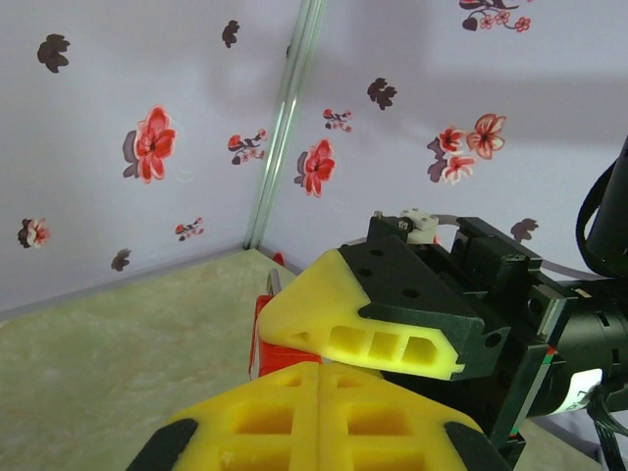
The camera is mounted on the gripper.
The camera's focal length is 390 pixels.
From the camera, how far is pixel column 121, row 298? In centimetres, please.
59 cm.
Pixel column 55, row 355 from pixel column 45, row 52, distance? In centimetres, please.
35 cm.
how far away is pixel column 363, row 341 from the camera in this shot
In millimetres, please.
122 mm.
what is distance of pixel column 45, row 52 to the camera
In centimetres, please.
44 cm.
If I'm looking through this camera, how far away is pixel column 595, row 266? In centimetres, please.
18 cm.
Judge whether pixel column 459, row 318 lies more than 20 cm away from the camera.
No.
